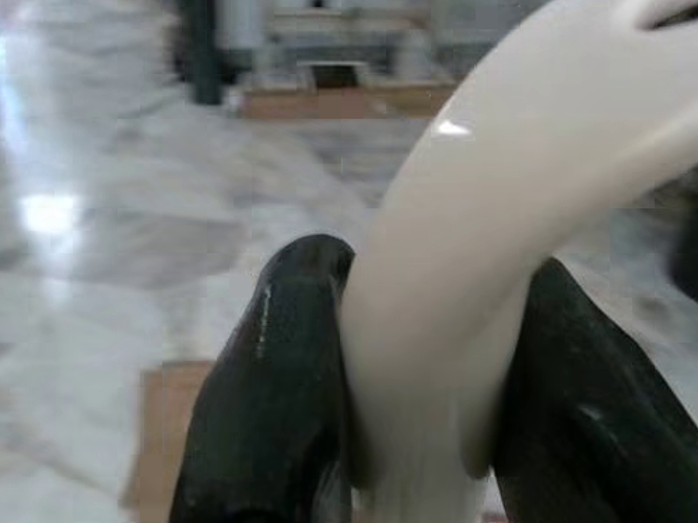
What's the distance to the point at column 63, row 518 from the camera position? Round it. 84 centimeters.
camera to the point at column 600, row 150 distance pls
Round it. 8 centimeters.
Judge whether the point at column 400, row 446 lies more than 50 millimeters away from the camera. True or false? True.
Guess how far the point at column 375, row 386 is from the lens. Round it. 6 centimeters.
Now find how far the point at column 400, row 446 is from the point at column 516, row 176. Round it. 4 centimeters.
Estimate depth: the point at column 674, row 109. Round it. 8 centimeters.
